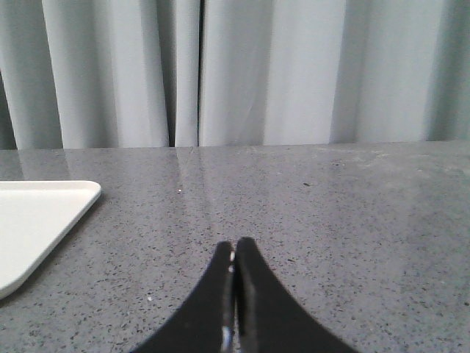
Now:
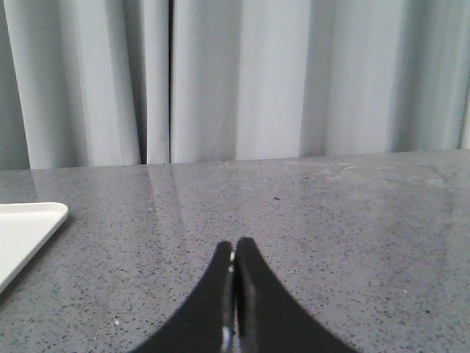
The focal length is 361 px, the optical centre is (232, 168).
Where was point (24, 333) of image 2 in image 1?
[61, 304]
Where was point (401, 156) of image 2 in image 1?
[437, 145]
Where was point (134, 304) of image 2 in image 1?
[166, 282]
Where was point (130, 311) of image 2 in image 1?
[162, 288]
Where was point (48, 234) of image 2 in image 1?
[82, 211]
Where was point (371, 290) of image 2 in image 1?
[406, 280]
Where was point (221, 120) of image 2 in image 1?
[250, 105]
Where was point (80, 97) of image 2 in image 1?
[112, 79]
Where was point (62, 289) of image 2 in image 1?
[96, 264]
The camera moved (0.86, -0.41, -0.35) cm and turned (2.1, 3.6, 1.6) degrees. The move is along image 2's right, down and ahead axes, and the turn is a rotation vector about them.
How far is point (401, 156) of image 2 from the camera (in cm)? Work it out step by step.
Match in image 1: (437, 145)
Lens distortion: small
Corrected for the turn = (437, 145) rotated by (-2.1, -3.6, -1.6) degrees = (407, 154)
Disparity in x = 407 - 401 = 6 px, too small to triangulate
Depth by eye: about 65.0 cm
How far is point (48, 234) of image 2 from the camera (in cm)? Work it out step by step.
Match in image 1: (82, 211)
Lens distortion: small
Corrected for the turn = (82, 211) rotated by (-2.1, -3.6, -1.6) degrees = (55, 231)
Disparity in x = 55 - 48 = 7 px, too small to triangulate
Depth by eye: about 37.2 cm
